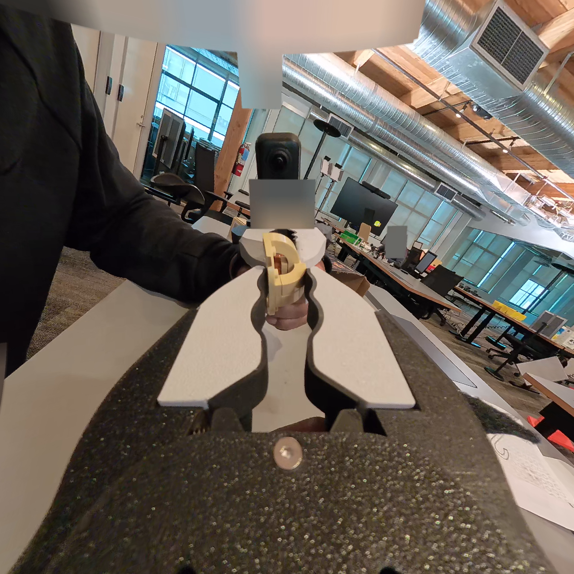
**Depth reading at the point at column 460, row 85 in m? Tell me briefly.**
Maybe 2.368m.

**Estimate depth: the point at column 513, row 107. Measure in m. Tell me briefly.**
The camera is 2.352m from the point at column 513, row 107.

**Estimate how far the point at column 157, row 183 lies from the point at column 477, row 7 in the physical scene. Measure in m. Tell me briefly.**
approx 3.899m

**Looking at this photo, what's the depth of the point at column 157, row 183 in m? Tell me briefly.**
About 0.534m from the camera.

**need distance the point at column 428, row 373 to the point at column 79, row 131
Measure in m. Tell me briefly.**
Around 0.351m, point to point.

